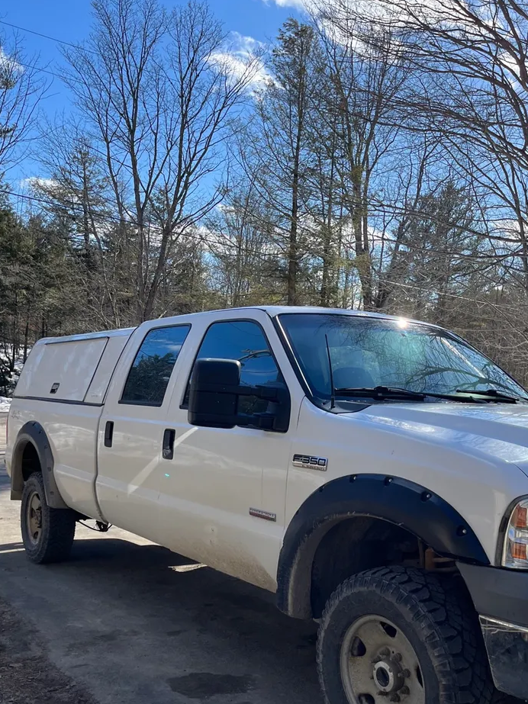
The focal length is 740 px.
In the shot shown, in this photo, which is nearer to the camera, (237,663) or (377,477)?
(377,477)

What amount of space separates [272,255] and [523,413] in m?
16.0

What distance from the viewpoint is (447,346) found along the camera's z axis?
456cm

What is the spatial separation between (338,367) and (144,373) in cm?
181

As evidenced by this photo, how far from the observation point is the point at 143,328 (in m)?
5.51

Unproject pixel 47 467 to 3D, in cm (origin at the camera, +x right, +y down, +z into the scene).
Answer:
(-180, 96, 619)

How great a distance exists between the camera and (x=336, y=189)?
1077 centimetres

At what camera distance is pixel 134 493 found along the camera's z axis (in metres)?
4.89

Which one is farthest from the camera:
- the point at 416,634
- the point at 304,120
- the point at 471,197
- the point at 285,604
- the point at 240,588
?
the point at 304,120

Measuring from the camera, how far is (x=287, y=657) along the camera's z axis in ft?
14.1

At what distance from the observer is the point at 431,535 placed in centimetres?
272

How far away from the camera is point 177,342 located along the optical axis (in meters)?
5.01

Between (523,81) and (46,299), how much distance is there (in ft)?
59.8

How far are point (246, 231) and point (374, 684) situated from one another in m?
17.8

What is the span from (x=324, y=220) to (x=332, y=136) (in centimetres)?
492

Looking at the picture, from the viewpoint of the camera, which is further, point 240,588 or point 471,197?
point 471,197

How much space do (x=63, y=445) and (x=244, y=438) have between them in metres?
2.67

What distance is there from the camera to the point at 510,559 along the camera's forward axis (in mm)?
2507

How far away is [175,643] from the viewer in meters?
4.51

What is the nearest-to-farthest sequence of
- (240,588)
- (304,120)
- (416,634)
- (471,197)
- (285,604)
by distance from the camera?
(416,634)
(285,604)
(240,588)
(471,197)
(304,120)

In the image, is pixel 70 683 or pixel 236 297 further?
pixel 236 297

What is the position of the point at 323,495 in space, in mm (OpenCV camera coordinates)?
(262, 636, 3240)

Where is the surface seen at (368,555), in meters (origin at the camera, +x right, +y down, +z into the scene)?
(0.50, 0.98, 3.48)
